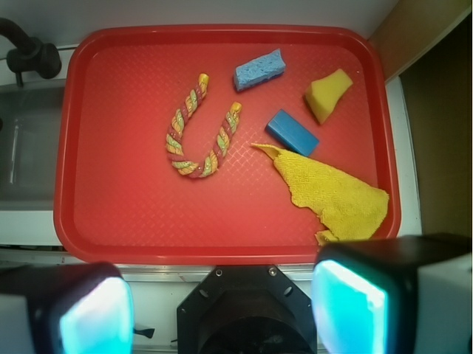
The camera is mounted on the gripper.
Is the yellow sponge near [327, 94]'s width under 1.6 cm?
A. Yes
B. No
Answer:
B.
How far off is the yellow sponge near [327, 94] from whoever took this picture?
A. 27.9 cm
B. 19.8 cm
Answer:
A.
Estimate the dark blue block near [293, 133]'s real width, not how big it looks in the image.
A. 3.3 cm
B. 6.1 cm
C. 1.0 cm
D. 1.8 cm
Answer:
A.
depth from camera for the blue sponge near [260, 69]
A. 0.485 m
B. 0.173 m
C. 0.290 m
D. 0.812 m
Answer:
C.
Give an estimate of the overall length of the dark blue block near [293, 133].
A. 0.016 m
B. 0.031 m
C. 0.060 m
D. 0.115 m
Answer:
C.
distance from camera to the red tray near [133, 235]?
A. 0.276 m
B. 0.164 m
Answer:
A.
